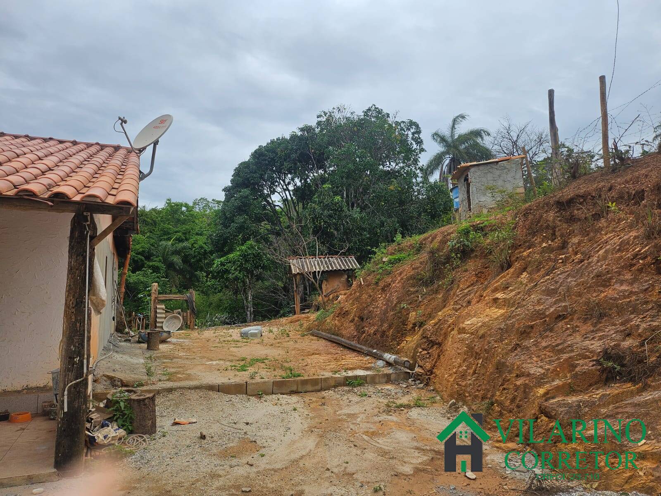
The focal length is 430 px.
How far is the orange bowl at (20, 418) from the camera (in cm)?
518.0
